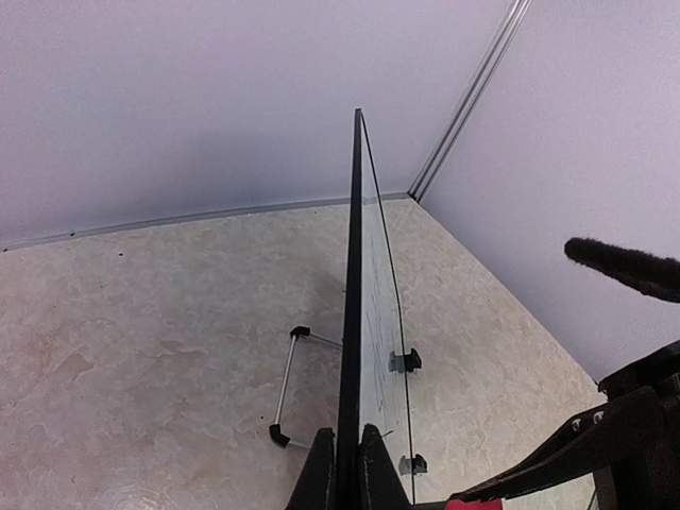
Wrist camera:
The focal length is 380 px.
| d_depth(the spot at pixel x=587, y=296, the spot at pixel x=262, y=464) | 37 cm |
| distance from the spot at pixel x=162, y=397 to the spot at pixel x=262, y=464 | 12 cm |
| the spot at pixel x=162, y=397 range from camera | 32 cm |
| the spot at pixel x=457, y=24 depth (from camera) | 62 cm |
